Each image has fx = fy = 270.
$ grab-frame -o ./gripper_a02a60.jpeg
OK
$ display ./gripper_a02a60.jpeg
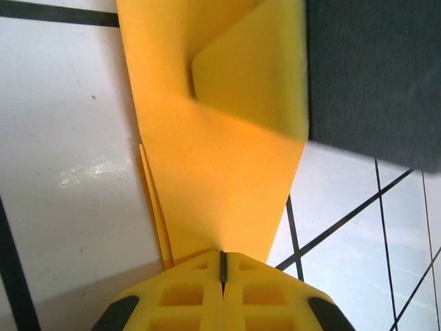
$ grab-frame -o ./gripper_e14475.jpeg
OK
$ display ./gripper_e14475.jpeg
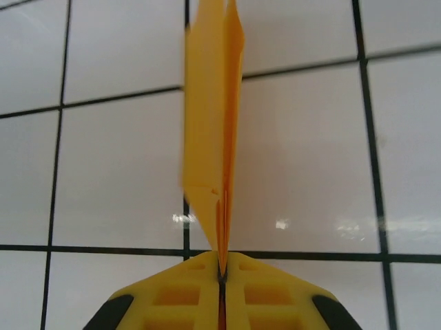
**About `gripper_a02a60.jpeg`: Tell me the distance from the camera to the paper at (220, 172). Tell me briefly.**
About 98 mm.

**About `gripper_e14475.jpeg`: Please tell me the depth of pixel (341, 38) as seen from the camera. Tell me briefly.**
I'd say 146 mm.

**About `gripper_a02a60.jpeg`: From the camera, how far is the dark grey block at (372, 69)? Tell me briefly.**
Somewhere near 58 mm.

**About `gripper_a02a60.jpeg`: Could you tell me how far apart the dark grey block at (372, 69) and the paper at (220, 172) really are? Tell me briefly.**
That's roughly 56 mm.

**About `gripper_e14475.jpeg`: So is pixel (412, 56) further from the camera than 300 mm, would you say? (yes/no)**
No

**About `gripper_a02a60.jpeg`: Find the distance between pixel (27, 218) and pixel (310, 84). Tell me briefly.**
Looks like 72 mm.

